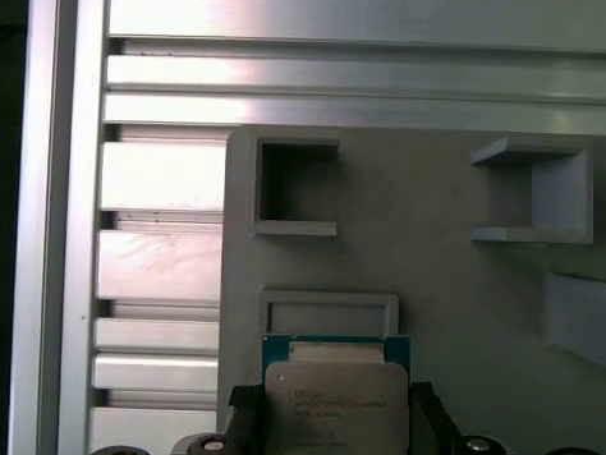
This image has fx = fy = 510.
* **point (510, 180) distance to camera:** 22.1 cm
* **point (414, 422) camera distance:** 14.4 cm
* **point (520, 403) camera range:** 22.2 cm
